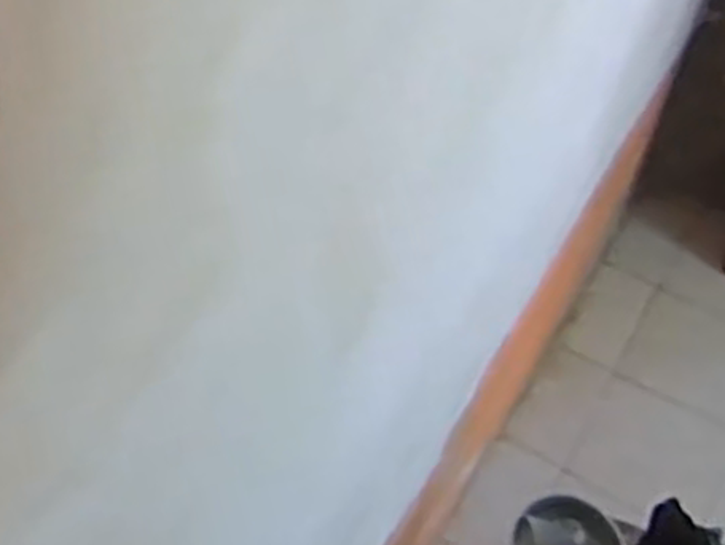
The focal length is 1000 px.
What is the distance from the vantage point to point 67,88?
1.357 ft

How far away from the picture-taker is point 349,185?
2.530ft

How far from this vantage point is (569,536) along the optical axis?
1870 millimetres

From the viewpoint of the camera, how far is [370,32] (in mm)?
681

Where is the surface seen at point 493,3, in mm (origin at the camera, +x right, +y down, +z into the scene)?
(113, -238, 888)

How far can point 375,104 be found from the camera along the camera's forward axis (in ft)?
2.443

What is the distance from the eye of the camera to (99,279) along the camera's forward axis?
51.2 cm

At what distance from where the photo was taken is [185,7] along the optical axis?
46.3 cm

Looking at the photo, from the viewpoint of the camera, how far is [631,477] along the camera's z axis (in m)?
2.361

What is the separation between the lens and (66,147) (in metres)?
0.435

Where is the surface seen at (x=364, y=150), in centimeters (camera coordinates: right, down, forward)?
(0.0, -9.3, 76.3)

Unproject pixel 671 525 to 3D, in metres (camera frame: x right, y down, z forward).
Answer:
(0.458, 0.377, 1.645)
